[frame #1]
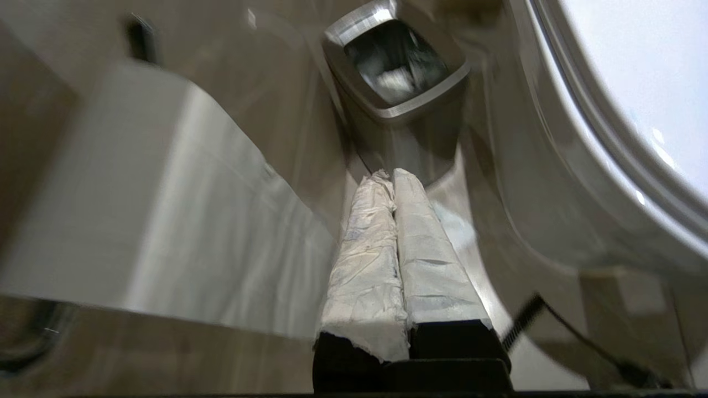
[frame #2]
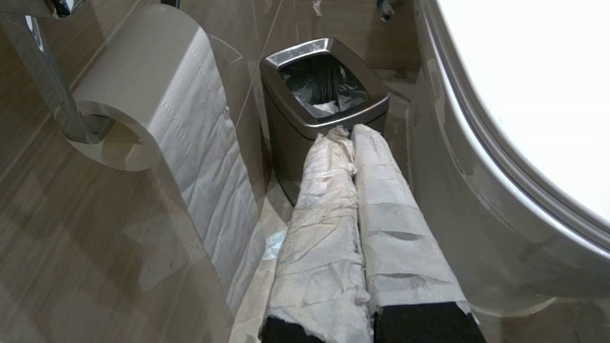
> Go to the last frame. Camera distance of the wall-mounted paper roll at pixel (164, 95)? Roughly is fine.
26 centimetres.
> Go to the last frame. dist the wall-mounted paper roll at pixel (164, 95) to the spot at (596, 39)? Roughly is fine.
54 centimetres.
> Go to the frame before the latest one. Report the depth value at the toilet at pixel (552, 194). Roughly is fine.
56 centimetres.
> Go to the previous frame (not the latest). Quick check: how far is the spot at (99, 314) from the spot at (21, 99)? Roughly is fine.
13 centimetres.
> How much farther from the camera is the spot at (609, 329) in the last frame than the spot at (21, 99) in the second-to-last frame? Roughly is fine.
53 centimetres.
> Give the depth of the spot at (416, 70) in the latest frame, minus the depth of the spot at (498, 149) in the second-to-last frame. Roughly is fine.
43 centimetres.
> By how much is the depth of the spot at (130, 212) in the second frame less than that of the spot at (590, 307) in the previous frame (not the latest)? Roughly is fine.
21 centimetres.
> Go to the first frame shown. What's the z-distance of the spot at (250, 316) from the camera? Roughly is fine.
22 centimetres.
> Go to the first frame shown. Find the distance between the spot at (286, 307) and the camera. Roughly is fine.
27 centimetres.
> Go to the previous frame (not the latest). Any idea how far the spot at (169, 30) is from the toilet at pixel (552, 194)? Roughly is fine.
55 centimetres.
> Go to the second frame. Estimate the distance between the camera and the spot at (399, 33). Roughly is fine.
110 centimetres.
